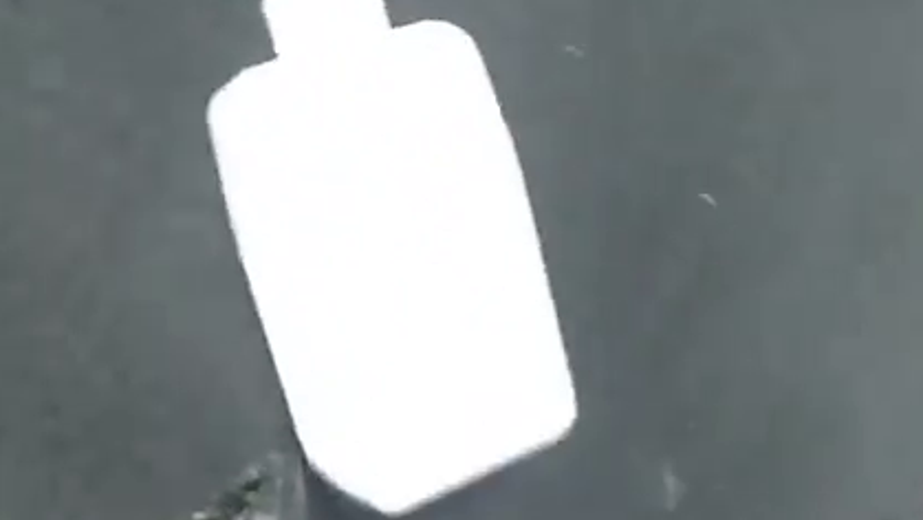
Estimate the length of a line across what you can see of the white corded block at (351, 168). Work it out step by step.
Real size ≈ 3.8 cm
Edge pixels: (226, 205), (505, 123)
Size in pixels = √((505 − 226)² + (205 − 123)²) = 291 px
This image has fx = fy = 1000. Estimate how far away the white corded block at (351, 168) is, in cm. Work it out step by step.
Distance = focal length × real size / size in pixels = 1000 × 3.8 / 291 = 13.1 cm
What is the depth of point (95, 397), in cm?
11.4
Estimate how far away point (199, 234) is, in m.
0.12
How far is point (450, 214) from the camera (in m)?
0.13
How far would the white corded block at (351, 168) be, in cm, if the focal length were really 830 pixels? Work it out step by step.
Distance = focal length × real size / size in pixels = 830 × 3.8 / 291 = 10.8 cm
